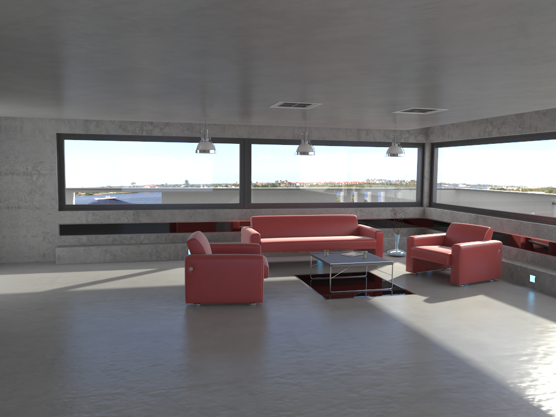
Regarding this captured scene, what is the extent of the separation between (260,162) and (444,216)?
13.6ft

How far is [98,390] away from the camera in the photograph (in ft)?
12.9

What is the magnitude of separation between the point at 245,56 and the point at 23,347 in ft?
12.0

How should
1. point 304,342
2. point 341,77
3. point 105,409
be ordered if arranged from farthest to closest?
point 304,342
point 341,77
point 105,409

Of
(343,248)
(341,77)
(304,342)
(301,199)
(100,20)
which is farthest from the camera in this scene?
(301,199)

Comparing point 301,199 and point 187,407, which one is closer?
point 187,407

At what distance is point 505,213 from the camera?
8838mm

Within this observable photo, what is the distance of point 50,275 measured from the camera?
8.11 m

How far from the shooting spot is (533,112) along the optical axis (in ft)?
26.2

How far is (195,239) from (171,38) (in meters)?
3.72

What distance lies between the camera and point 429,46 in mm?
3212

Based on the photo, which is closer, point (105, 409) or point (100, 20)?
point (100, 20)

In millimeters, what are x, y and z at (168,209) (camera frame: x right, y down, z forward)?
(-2249, 28, 9848)

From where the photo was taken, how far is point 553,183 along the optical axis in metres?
7.84

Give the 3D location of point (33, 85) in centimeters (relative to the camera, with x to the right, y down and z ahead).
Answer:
(-249, -126, 492)

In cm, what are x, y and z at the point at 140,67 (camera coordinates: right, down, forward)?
(-113, -116, 396)

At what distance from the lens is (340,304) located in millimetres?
6517

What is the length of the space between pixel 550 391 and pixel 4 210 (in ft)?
29.8

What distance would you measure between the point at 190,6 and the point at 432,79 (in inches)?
104

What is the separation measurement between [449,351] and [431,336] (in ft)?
1.45

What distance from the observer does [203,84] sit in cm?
478

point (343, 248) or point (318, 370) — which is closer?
point (318, 370)

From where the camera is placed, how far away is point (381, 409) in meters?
3.66
